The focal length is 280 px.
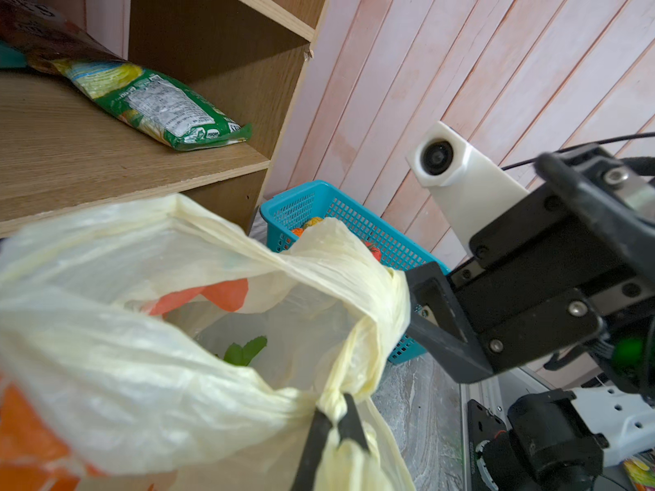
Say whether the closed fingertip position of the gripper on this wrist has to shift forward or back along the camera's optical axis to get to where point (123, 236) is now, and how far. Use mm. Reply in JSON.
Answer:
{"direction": "back", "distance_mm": 25}

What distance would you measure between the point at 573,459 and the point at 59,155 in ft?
1.770

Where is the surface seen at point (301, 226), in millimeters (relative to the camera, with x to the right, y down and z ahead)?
(-55, -37, 585)

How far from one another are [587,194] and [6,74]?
0.426m

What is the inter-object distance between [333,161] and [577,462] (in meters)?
0.604

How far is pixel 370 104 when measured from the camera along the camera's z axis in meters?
0.588

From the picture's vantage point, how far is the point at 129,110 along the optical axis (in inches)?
10.66

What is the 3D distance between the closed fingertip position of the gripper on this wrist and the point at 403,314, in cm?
4.6

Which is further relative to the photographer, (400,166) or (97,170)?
(400,166)

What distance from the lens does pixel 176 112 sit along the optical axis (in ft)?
0.915

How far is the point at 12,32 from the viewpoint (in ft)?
0.877

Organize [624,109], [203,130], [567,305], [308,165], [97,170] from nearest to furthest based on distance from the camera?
[567,305]
[97,170]
[203,130]
[624,109]
[308,165]

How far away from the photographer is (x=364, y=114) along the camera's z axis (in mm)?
599

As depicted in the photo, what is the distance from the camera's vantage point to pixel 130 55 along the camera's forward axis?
0.414m

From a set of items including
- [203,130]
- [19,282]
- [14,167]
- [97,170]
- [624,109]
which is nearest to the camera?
[19,282]

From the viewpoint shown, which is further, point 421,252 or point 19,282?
point 421,252

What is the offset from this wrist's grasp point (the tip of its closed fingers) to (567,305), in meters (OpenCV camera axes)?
(0.103, -0.029, 0.024)

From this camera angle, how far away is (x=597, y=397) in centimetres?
29.8

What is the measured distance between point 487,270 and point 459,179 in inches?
2.01

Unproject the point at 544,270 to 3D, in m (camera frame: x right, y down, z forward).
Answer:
(0.101, 0.011, 0.125)

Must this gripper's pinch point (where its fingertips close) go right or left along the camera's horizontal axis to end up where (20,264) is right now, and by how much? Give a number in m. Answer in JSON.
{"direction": "left", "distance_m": 0.062}

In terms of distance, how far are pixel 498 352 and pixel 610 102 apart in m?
0.567

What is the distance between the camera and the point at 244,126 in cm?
34.6

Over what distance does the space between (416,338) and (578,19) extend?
1.998 ft

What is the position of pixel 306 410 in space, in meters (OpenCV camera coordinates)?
(-0.007, 0.048, 0.084)

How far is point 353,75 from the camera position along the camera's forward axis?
0.582 metres

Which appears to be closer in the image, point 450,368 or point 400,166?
point 450,368
